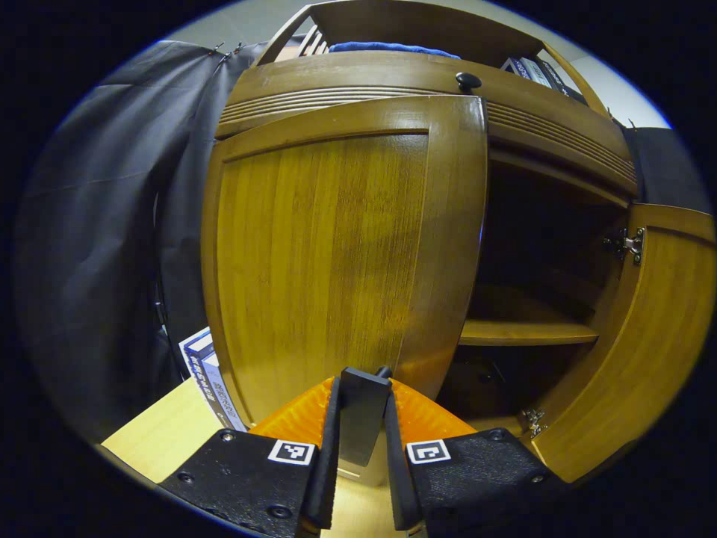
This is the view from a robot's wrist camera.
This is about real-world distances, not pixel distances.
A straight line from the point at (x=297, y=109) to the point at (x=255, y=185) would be 98mm long.
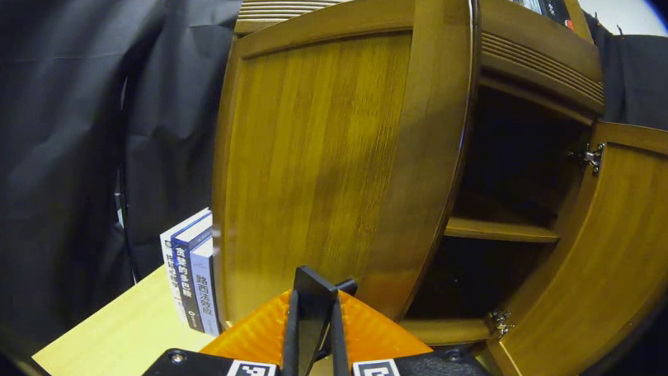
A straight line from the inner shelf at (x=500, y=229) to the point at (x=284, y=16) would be 406mm long.
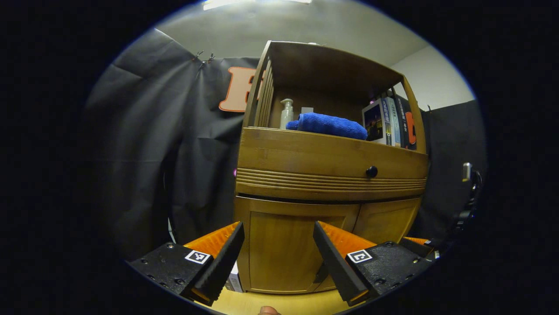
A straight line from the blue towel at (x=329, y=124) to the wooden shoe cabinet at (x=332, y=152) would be 75mm long.
